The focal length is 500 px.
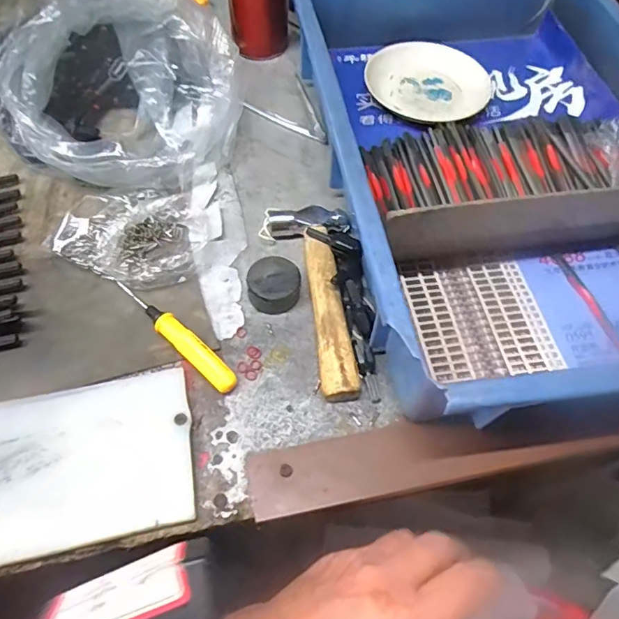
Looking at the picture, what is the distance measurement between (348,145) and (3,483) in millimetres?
299

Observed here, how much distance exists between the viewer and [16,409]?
31.0 centimetres

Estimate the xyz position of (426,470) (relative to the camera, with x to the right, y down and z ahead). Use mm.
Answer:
(72, 98, 313)

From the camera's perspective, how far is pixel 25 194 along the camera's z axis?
0.40m

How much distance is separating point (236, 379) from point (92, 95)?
30.8 cm

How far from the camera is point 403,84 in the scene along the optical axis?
1.620ft

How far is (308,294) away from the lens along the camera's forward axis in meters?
0.36

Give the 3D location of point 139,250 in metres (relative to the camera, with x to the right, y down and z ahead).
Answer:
(-0.130, -0.045, 0.378)

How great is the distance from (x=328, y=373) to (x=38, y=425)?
0.18 meters

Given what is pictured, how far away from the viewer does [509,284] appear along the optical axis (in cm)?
38.2

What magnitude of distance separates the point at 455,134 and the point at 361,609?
36.1 cm

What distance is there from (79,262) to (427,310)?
262 millimetres

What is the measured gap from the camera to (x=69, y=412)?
30.9 centimetres

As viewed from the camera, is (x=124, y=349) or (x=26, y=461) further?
(x=124, y=349)

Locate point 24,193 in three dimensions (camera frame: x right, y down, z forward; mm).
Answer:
(-235, -95, 403)

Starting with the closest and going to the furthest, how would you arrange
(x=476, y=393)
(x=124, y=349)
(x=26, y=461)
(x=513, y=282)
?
(x=476, y=393) → (x=26, y=461) → (x=124, y=349) → (x=513, y=282)

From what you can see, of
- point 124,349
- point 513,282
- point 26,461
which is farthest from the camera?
point 513,282

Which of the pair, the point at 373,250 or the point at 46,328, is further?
the point at 46,328

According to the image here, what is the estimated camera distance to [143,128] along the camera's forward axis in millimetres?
433

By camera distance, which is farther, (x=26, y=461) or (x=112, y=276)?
(x=112, y=276)

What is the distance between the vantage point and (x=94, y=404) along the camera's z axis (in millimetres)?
314

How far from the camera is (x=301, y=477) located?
30.5 cm

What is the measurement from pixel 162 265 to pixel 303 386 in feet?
0.46
